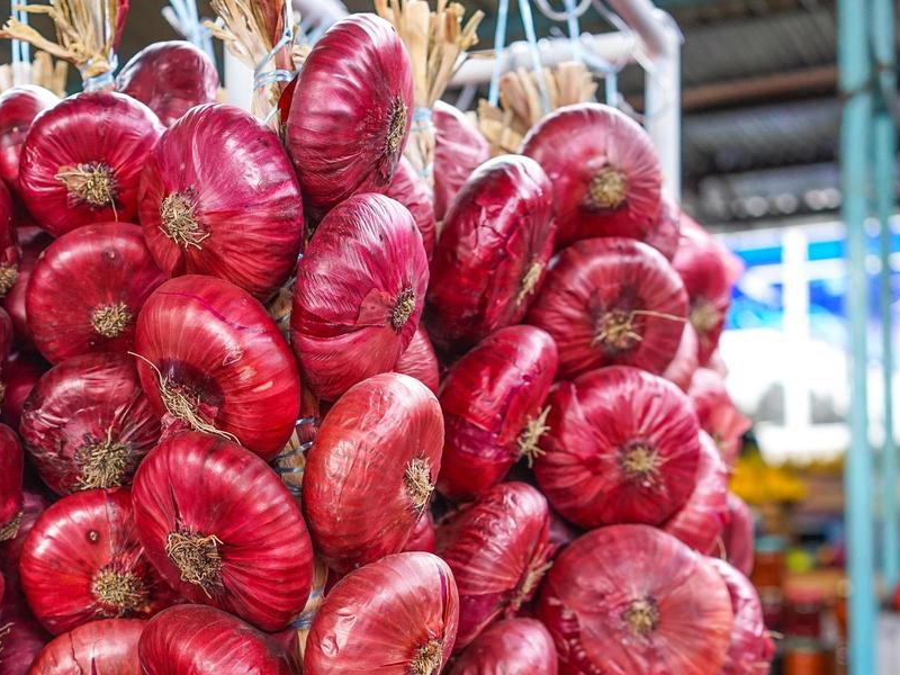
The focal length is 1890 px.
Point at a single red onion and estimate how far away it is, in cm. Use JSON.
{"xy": [358, 293], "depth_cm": 82.2}
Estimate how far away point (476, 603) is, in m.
0.925
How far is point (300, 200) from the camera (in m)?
0.838
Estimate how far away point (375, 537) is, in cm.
82.9
